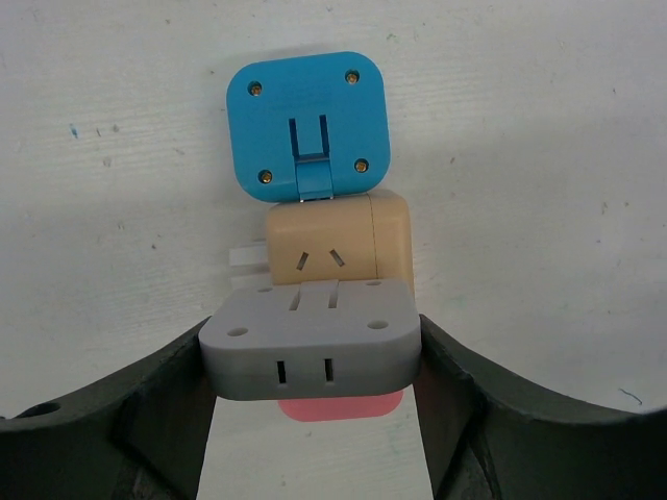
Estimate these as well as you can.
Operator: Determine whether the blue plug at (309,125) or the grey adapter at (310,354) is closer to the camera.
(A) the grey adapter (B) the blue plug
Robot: (A)
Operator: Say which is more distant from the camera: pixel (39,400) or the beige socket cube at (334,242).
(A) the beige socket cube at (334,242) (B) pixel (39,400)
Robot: (B)
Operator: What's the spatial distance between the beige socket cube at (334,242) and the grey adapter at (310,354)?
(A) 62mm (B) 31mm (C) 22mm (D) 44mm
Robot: (A)
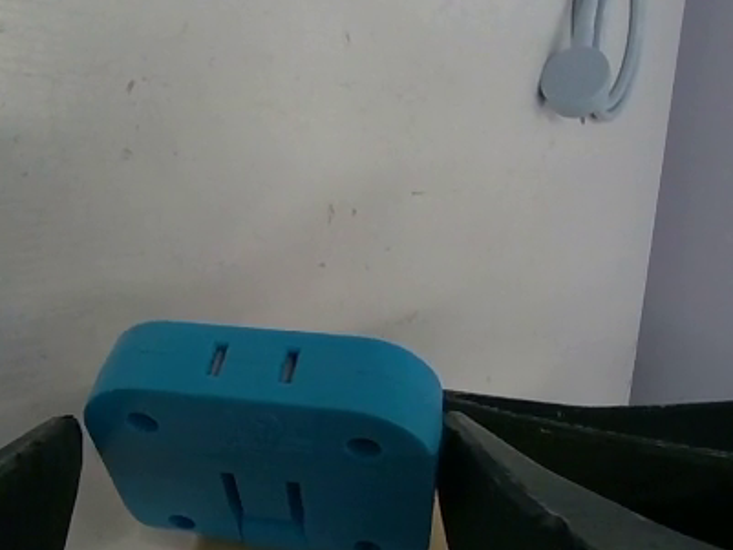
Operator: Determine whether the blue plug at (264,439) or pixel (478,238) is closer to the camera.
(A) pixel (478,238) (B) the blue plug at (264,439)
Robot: (B)
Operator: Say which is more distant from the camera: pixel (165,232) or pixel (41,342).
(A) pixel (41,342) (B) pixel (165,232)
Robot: (B)
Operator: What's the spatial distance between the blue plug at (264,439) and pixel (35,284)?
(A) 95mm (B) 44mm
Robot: (A)
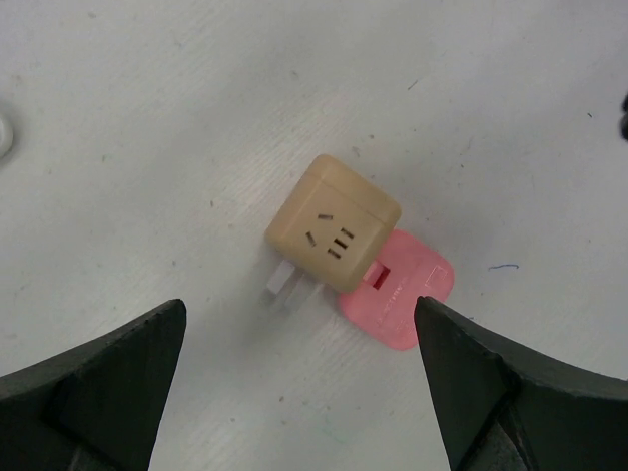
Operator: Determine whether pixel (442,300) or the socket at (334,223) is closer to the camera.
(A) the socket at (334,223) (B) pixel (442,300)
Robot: (A)
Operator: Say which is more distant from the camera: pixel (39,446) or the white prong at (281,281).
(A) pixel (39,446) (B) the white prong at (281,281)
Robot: (B)
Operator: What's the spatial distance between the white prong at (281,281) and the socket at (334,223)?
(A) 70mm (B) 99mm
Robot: (A)
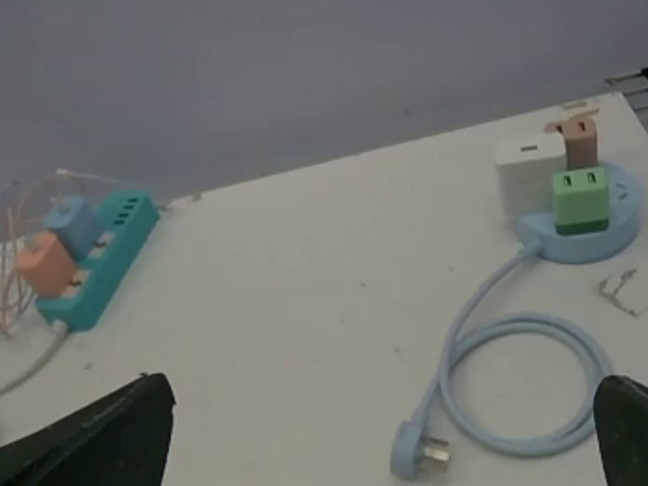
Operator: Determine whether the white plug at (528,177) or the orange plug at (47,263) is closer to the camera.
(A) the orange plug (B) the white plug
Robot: (B)
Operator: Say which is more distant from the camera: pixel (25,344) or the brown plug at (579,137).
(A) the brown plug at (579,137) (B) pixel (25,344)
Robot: (B)
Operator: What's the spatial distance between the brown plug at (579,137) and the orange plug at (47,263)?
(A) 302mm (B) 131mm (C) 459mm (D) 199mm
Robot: (C)
